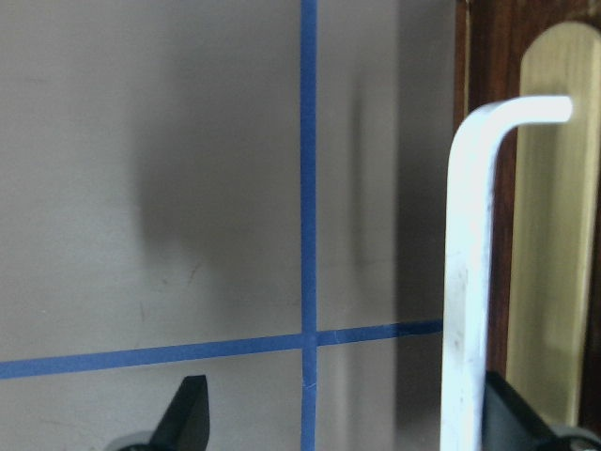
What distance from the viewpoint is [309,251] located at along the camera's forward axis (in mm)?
277

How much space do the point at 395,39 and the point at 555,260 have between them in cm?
18.0

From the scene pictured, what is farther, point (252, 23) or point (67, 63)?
point (252, 23)

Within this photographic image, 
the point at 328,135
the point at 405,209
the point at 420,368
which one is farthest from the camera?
the point at 420,368

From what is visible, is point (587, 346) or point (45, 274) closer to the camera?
point (587, 346)

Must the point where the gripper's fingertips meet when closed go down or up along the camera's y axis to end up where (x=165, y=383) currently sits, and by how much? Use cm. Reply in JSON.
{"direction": "down", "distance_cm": 3.7}

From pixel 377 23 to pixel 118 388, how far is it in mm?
270

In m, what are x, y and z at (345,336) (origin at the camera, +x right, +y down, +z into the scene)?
(0.028, 0.074, 0.292)

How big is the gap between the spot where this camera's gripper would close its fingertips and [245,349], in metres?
0.126

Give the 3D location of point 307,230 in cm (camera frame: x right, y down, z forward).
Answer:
(0.3, 0.2, 27.5)

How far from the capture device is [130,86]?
0.236m

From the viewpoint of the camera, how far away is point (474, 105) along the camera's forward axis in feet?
0.889

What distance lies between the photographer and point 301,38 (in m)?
0.258

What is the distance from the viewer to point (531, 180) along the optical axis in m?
0.161

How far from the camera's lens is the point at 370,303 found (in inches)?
11.59

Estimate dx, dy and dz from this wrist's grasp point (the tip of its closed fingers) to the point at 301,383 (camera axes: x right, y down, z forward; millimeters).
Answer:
(-13, 46, 128)

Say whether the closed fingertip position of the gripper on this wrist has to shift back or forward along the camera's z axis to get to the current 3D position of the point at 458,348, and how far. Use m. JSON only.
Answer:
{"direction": "back", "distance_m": 0.020}

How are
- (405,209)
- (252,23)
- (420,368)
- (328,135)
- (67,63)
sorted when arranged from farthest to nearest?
(420,368), (405,209), (328,135), (252,23), (67,63)

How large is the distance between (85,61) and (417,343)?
0.271 meters

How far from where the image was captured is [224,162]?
255 mm

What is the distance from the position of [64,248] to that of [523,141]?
0.757 feet

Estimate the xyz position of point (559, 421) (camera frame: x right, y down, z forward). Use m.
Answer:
(0.090, 0.068, 0.153)

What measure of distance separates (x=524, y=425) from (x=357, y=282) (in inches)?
7.08

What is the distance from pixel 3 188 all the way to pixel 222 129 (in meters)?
0.118

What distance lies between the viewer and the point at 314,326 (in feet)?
0.936

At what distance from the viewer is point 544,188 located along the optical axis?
15.6cm
